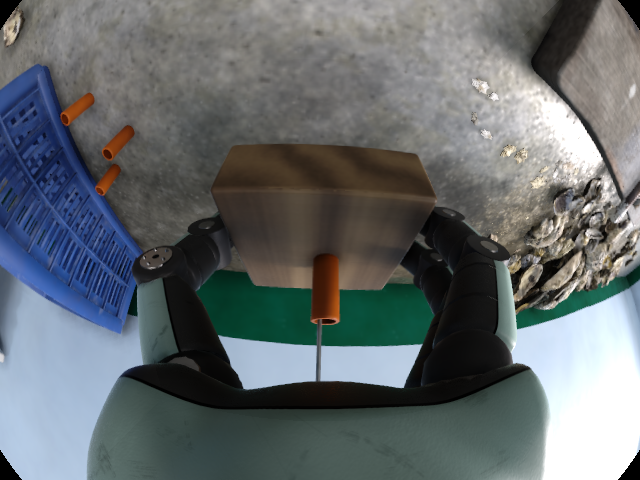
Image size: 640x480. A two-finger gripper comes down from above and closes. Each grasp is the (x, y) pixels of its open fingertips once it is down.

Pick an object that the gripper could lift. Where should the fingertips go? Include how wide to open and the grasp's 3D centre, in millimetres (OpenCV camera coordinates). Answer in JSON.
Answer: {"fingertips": [[78, 89], [91, 117]], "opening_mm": 38, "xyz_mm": [-236, -137, 113]}

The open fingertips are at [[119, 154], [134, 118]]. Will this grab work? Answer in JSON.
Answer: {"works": true}

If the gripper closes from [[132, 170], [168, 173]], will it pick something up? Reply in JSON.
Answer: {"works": false, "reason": "misses"}

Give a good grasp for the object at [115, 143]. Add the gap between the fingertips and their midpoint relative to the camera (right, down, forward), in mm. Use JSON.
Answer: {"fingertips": [[114, 123], [135, 148]], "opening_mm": 38, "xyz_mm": [-198, -105, 157]}

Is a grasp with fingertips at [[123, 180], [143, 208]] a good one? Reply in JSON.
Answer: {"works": false, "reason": "misses"}

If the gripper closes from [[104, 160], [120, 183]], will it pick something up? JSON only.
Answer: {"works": true}

